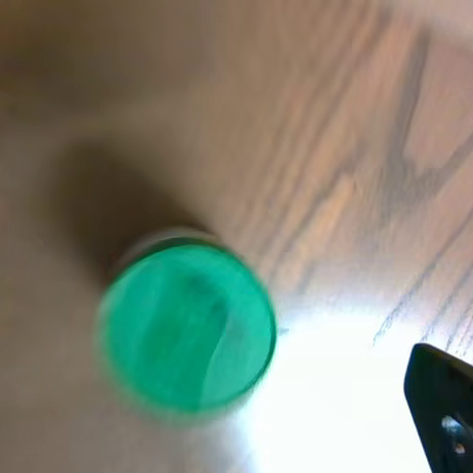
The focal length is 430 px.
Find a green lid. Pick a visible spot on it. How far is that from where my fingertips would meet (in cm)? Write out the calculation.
Where the fingertips would meet: pixel (179, 391), depth ~ 9.5 cm
Green lid: pixel (188, 329), depth ~ 14.8 cm
Ahead = object depth - fingertip depth = 14.8 - 9.5 = 5.3 cm
Right of the fingertips ~ 0.3 cm
Down from the fingertips ~ -0.2 cm
Distance = sqrt(ahead**2 + right**2 + down**2) = sqrt(5.3**2 + 0.3**2 + (-0.2)**2) = 5.3 cm
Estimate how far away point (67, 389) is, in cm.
24.1
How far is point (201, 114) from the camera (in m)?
0.230
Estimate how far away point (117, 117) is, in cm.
22.8
